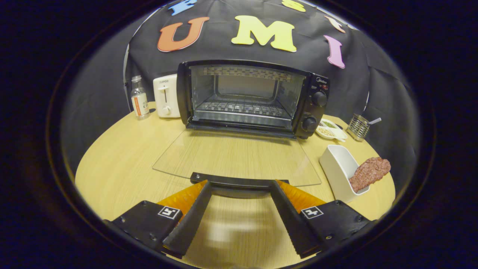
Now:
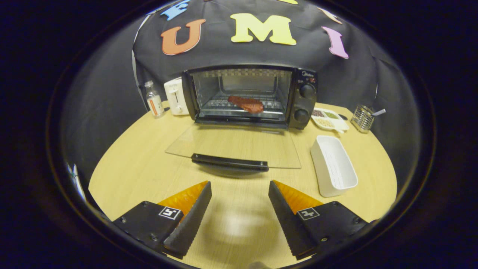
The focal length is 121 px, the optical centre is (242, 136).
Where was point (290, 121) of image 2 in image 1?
[297, 130]
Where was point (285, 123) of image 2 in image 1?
[291, 132]
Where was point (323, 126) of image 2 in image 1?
[325, 135]
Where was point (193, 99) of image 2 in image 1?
[188, 98]
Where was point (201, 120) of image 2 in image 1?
[194, 125]
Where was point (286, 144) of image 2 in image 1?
[296, 155]
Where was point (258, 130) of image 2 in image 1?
[261, 139]
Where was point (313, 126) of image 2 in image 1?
[315, 136]
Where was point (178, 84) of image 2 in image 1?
[170, 80]
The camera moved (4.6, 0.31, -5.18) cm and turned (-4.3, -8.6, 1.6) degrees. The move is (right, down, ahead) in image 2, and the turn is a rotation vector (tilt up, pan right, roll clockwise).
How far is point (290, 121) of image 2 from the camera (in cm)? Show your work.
In image 1: (297, 130)
Lens distortion: small
Corrected for the turn = (297, 130) rotated by (4.3, 8.6, -1.6) degrees = (321, 118)
Disparity in x = 321 - 290 = 31 px
Pixels from centre = 321 - 242 = 79 px
Depth = (focal length × move right - pixels from centre × move ahead) / disparity = (121 × 4.6 - 79 × (-5.18)) / 31 = (556.6 - (-409.22)) / 31 = 965.82 / 31 = 31.2 cm
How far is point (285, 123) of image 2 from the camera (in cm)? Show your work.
In image 1: (291, 132)
Lens distortion: small
Corrected for the turn = (291, 132) rotated by (4.3, 8.6, -1.6) degrees = (314, 120)
Disparity in x = 314 - 285 = 29 px
Pixels from centre = 314 - 242 = 72 px
Depth = (focal length × move right - pixels from centre × move ahead) / disparity = (121 × 4.6 - 72 × (-5.18)) / 29 = (556.6 - (-372.96)) / 29 = 929.56 / 29 = 32.1 cm
